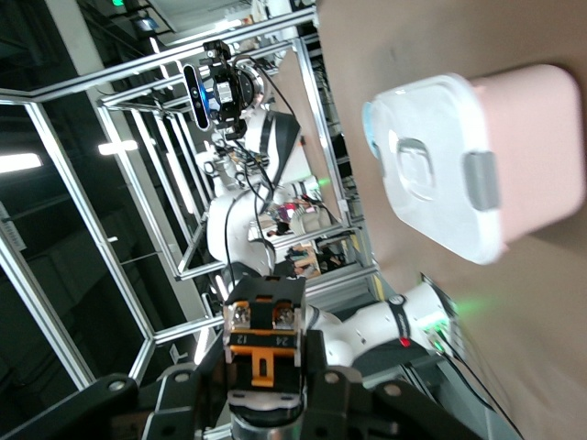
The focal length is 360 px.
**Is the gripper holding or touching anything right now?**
No, the gripper doesn't appear to be holding or touching anything.

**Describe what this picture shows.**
A sideways view from a robot's wrist shows a pink container with a white lid on a brown surface, with white robot arms and a metal frame nearby.

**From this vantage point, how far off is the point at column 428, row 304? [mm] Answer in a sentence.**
The camera is separated from the point at column 428, row 304 by 1012 mm.

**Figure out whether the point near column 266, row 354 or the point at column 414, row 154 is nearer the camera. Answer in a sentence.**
Weighing the point at column 414, row 154 against the point near column 266, row 354 for camera distance, the nearer is the point near column 266, row 354.

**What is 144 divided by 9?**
144 divided by 9 is 16.

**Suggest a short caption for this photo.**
Robot arms beside a lidded container

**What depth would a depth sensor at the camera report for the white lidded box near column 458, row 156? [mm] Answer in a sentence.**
The white lidded box near column 458, row 156 is at a depth of 400 mm.

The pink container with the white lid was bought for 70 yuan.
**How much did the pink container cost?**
The pink container cost 70 yuan.

